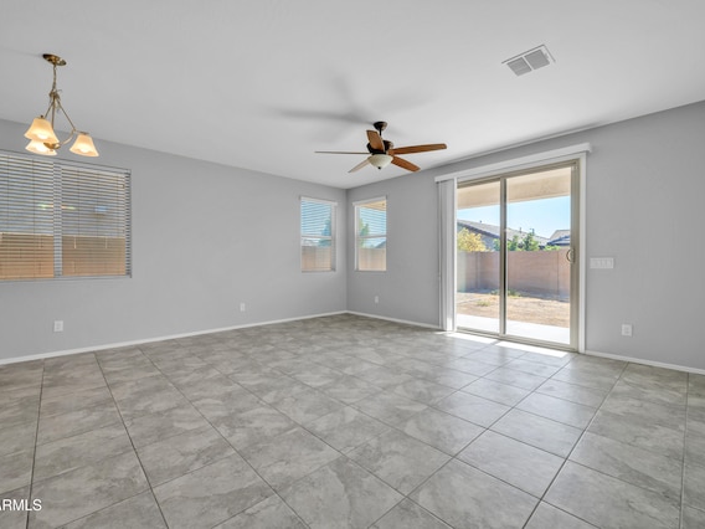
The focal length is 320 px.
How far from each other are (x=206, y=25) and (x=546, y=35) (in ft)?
7.49

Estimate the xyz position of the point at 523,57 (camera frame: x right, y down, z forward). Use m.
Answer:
(1.29, -1.56, 2.40)

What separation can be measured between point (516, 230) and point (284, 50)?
3581mm

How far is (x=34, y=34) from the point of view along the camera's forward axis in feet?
6.98

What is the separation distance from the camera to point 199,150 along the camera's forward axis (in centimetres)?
442

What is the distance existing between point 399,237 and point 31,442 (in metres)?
5.05

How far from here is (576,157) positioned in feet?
12.3

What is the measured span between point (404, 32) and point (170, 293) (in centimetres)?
430

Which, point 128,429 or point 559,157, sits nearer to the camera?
point 128,429

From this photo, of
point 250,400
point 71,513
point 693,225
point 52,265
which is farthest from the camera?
point 52,265

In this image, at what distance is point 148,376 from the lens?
3.08 m

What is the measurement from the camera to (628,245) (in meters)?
3.46

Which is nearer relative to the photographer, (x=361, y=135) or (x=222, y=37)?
(x=222, y=37)

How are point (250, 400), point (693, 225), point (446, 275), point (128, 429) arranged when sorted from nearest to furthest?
point (128, 429) < point (250, 400) < point (693, 225) < point (446, 275)

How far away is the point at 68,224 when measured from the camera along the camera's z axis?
3.86 meters

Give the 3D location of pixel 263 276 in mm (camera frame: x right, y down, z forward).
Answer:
(-1548, 207, 5521)

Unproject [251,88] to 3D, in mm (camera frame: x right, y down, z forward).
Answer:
(-908, -1574, 2840)

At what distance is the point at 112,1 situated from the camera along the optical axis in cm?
188

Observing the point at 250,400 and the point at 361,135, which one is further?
the point at 361,135

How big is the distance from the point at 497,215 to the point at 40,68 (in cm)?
505

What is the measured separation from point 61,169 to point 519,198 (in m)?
5.82

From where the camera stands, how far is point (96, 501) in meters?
1.49

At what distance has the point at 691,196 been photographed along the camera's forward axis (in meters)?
3.12
